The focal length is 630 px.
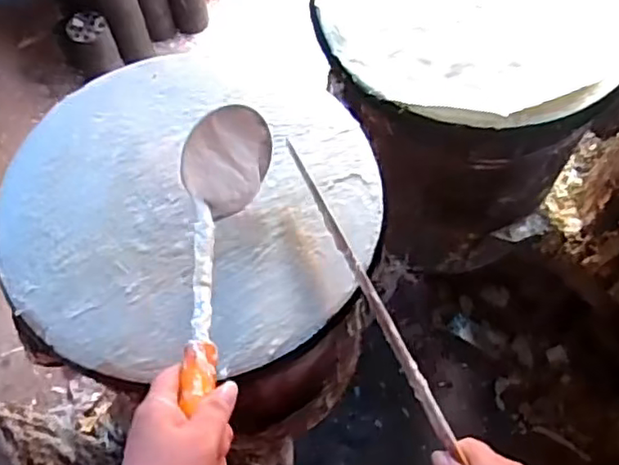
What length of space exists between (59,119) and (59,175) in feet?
0.252

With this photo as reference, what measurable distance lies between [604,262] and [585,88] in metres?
0.372

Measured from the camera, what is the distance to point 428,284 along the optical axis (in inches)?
55.12

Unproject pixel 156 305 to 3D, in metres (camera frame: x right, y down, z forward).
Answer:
(-0.138, 0.068, 0.575)

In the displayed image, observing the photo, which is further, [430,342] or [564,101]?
[430,342]

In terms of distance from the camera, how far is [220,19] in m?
1.919

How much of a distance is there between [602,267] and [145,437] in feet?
2.632

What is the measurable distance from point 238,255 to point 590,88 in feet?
1.352

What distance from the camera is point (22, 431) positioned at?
89.9 cm

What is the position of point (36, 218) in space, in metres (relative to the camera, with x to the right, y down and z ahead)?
(-0.264, -0.012, 0.627)

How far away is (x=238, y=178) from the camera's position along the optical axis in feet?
1.933

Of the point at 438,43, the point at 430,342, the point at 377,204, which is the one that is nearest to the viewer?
the point at 377,204

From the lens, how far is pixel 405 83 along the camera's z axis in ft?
2.292

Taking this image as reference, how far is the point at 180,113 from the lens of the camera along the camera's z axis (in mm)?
680

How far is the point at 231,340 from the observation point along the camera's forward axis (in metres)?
0.562

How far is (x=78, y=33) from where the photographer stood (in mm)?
1675

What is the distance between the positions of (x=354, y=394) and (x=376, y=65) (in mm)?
844

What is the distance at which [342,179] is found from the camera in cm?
64.7

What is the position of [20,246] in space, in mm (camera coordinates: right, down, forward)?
(-275, 16, 614)

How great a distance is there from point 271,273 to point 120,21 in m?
1.330

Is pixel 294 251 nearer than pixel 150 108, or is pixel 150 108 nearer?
pixel 294 251

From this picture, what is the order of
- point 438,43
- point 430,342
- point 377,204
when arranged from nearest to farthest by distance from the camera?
point 377,204
point 438,43
point 430,342

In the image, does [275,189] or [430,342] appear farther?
[430,342]
